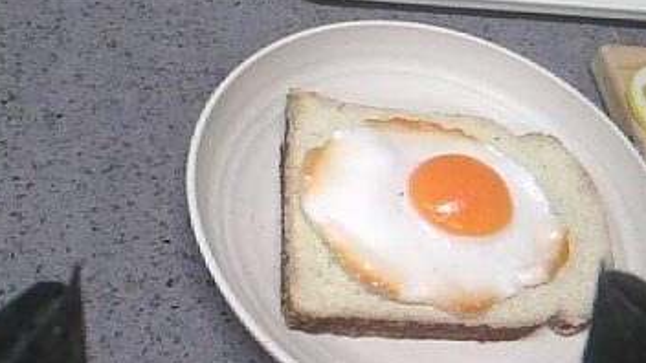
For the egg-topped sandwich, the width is 134 mm.
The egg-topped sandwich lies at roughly 342 mm from the camera.
